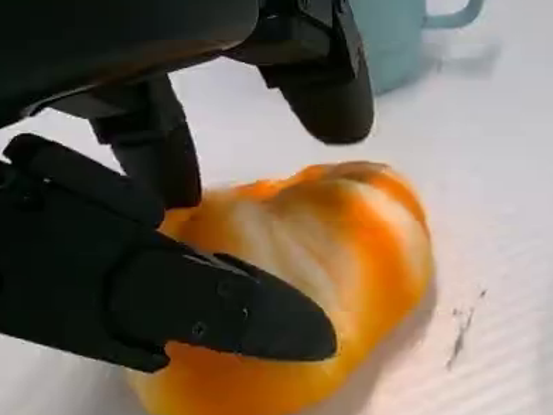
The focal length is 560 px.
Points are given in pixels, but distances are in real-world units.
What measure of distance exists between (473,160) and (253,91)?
5.53 inches

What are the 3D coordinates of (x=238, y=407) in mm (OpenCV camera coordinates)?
(-10, 51, 145)

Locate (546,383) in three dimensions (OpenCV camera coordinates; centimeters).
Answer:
(7.2, 4.7, 15.3)

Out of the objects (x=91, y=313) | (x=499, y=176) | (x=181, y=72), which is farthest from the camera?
(x=181, y=72)

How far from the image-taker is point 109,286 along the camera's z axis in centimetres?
9.1

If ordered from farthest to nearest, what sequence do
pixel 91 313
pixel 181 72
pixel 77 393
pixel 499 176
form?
pixel 181 72, pixel 499 176, pixel 77 393, pixel 91 313

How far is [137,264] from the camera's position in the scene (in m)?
0.093

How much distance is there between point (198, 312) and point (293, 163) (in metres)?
0.162

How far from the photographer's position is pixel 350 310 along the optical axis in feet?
0.486

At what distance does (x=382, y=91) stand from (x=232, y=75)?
0.343 feet

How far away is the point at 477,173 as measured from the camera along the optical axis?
226mm

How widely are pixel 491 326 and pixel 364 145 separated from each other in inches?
4.40

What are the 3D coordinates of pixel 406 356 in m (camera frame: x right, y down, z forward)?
(0.038, 0.044, 0.168)

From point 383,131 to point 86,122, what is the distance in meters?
0.177

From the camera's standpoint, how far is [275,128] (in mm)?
286

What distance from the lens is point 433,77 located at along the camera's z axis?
0.960 feet

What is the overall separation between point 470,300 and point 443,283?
11mm

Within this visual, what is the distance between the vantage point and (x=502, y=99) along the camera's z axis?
10.41 inches

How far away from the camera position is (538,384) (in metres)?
0.153

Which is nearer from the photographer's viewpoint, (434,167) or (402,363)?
(402,363)

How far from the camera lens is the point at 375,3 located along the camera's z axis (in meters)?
0.248

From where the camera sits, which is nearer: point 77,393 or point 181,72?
point 77,393
